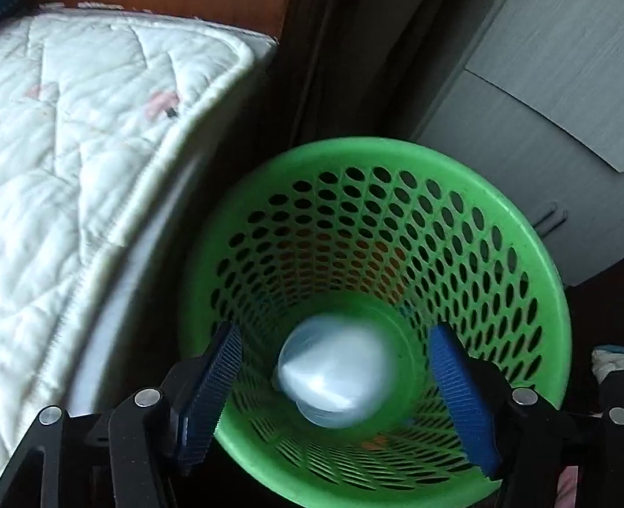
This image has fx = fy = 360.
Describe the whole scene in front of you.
A round green plastic basket with rows of holes stands between a white quilted mattress on the left and grey cabinet-like panels on the right. A pale, motion-blurred object is inside the basket. Your two blue-padded gripper fingers reach in from the bottom of the view and are spread apart.
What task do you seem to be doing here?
I seem to be dropping a whitish object into a basket.
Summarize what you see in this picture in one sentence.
A gripper with two blue-padded fingers is above a green perforated basket that has a blurry whitish object inside, next to a bed or mattress with a white quilted cover.
Estimate the real-world distance between the spot at pixel x=486, y=214 and the green perforated waste basket near x=536, y=272.
6.4 centimetres
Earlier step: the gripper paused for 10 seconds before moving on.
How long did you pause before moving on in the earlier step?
I paused for 10 seconds.
